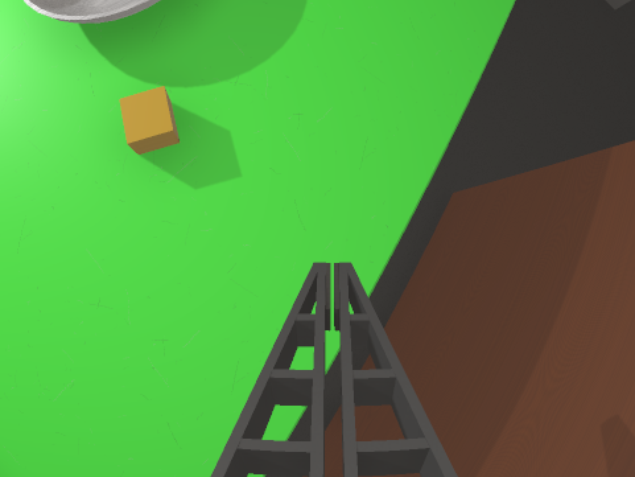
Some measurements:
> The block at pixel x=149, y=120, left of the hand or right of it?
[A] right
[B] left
B
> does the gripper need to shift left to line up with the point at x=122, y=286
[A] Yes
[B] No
A
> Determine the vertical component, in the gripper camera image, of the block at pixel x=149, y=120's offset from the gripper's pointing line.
1.9 centimetres up
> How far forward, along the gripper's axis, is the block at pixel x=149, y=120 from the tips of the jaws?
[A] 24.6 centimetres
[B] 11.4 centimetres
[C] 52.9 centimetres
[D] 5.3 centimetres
B
